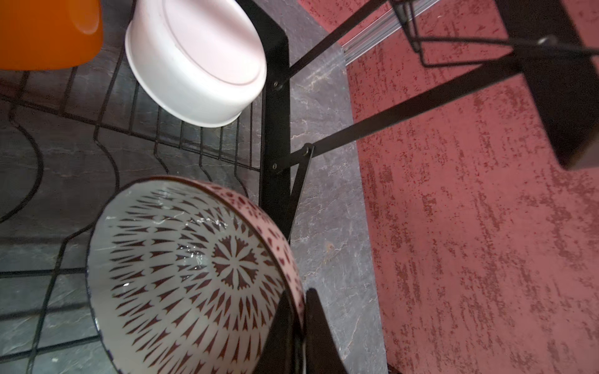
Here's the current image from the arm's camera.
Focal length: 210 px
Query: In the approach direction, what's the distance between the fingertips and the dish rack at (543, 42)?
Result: 0.045 meters
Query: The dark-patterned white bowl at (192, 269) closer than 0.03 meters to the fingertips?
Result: no
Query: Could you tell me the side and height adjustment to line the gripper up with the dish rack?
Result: right: 0.110 meters, up: 0.097 meters
